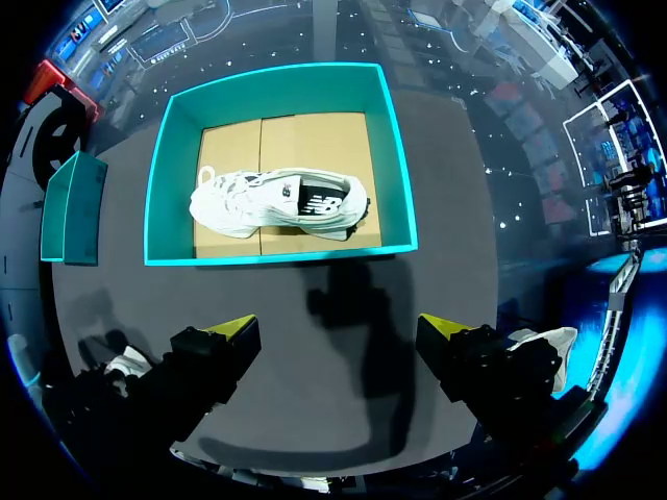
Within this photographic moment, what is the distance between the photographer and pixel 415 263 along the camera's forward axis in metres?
0.387

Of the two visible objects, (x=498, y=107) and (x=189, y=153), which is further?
(x=498, y=107)

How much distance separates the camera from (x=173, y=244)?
0.297m

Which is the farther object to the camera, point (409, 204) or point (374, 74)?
point (374, 74)

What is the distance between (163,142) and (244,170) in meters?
0.170

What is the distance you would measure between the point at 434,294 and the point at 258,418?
453mm

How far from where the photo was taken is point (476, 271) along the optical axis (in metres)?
0.394

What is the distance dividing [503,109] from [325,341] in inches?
31.74

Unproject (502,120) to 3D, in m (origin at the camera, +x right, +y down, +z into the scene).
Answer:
(0.502, -0.367, 0.460)

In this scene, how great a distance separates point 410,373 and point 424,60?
0.793 metres

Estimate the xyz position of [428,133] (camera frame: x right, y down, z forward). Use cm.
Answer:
(19.8, -23.3, 41.6)

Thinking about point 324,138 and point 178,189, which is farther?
point 324,138

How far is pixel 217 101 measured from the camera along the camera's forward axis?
0.301m

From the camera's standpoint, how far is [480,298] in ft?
1.278

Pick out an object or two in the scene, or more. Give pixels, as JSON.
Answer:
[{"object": "teal shoebox", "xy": [272, 253]}]

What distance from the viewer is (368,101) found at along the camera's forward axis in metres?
0.351

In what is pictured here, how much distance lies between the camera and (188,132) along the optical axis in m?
0.324

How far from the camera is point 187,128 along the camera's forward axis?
0.316m
